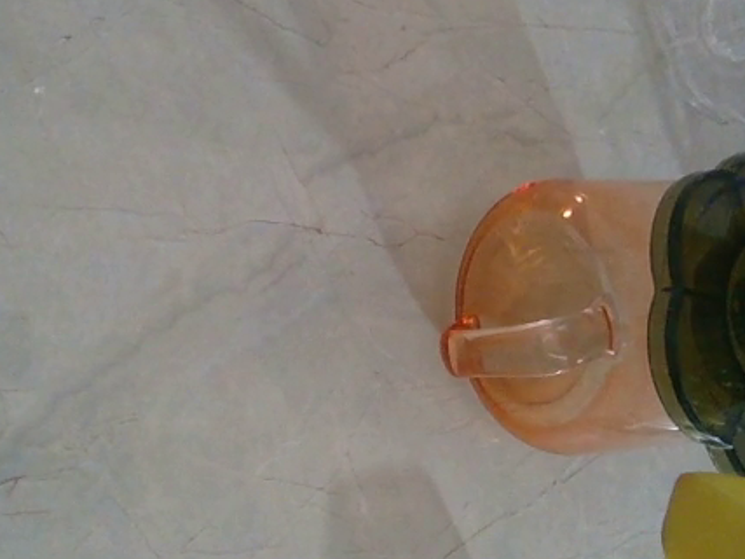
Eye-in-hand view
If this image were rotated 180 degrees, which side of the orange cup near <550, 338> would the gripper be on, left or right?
right
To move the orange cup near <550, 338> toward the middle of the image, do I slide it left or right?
left
